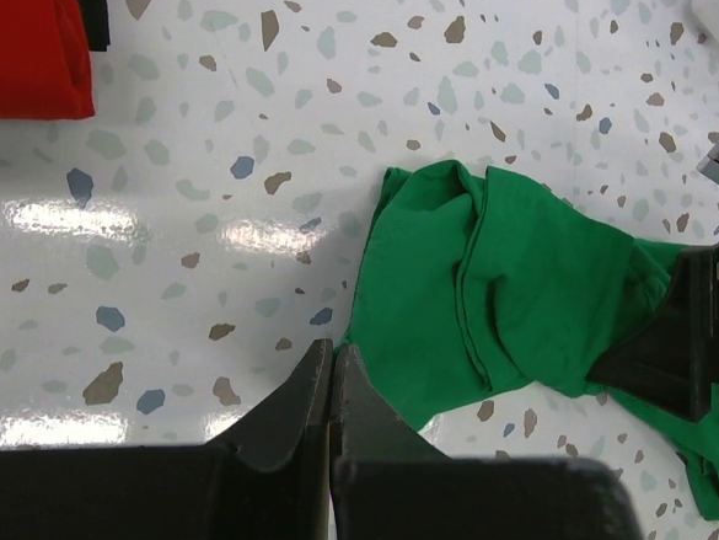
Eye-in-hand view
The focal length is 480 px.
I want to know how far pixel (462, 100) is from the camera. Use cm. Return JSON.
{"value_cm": 34.5}

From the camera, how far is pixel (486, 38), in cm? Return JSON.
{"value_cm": 35.5}

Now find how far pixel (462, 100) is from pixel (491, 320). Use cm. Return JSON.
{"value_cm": 15.9}

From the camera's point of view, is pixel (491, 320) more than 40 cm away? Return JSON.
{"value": false}

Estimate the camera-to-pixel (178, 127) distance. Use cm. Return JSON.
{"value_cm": 28.0}

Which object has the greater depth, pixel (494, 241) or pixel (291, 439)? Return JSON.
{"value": "pixel (494, 241)"}

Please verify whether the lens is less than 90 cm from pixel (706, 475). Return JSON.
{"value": true}

